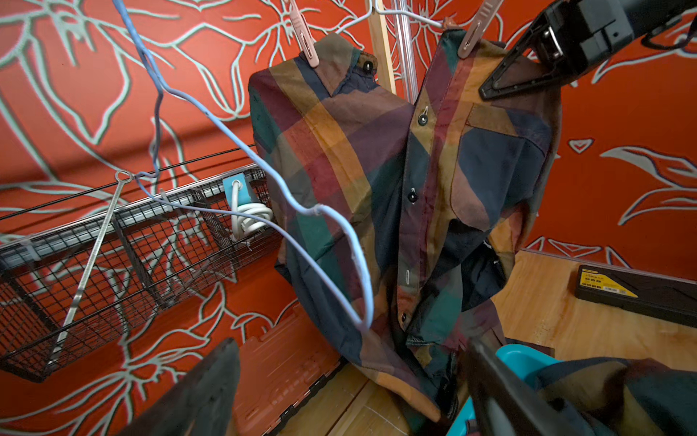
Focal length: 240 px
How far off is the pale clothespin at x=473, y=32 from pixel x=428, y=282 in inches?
10.9 inches
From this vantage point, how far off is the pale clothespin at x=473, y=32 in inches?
10.6 inches
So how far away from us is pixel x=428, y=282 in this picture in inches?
12.6 inches
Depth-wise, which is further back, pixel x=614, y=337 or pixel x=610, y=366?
pixel x=614, y=337
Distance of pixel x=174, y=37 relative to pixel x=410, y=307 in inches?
22.0 inches
